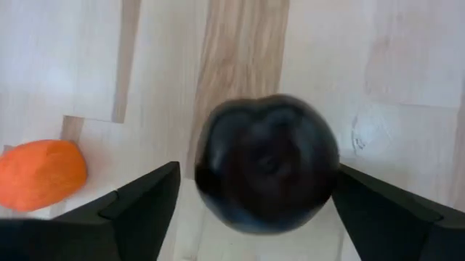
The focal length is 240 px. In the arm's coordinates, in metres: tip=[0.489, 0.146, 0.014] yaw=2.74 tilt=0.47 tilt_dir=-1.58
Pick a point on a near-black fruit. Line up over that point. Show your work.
Near-black fruit: pixel (267, 167)
Going straight down, the gripper lands at: (255, 171)
Gap right in the image ≈ 0.007 m
Gap up in the image ≈ 0.004 m
Image right, in the arm's axes = (cos(yaw), sin(yaw)) = (cos(2.74), sin(2.74)) = (-0.920, 0.391)
Image up, in the arm's axes = (-sin(yaw), cos(yaw)) = (-0.391, -0.920)
Move = gap right × image right + gap up × image up = 0.007 × (-0.920, 0.391) + 0.004 × (-0.391, -0.920) = (-0.008, -0.001) m
Goal = tip + move = (0.489, 0.146) + (-0.008, -0.001) = (0.481, 0.145) m
Length of the move = √((-0.008)² + (-0.001)²) = 0.008 m
Lined up to begin with (within 0.02 m)? 0.008 < 0.02, so yes
